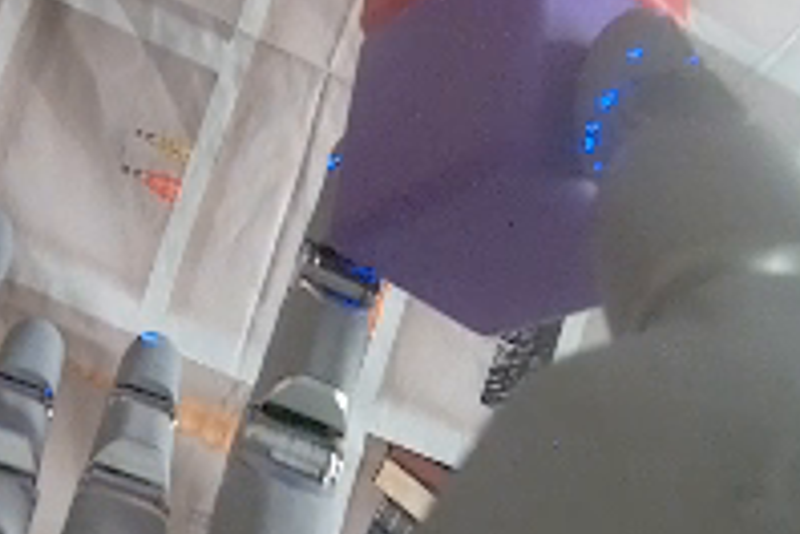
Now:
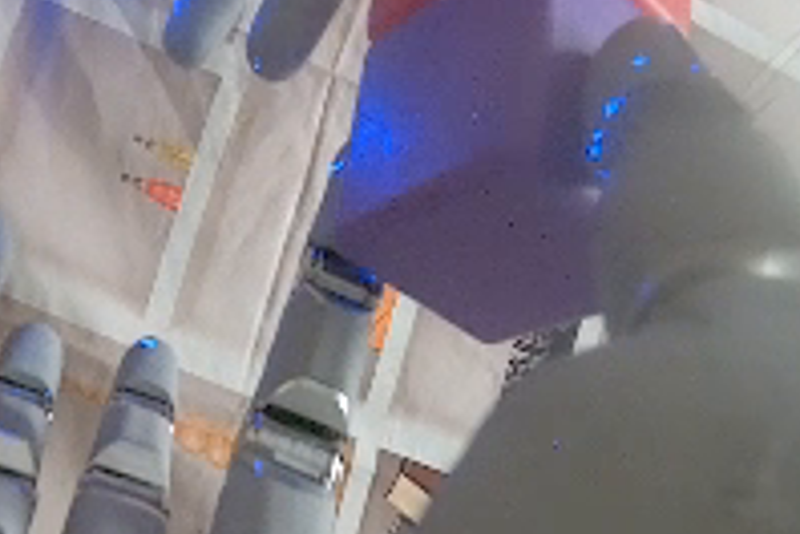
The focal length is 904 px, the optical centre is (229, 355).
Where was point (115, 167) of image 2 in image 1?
[116, 159]
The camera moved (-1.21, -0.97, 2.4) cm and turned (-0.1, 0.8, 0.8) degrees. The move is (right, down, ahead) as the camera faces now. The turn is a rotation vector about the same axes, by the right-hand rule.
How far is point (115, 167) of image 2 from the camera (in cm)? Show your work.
Match in image 1: (116, 159)
Lens distortion: small, but non-square pixels can throw off triangulation
Estimated depth ≈ 56.5 cm
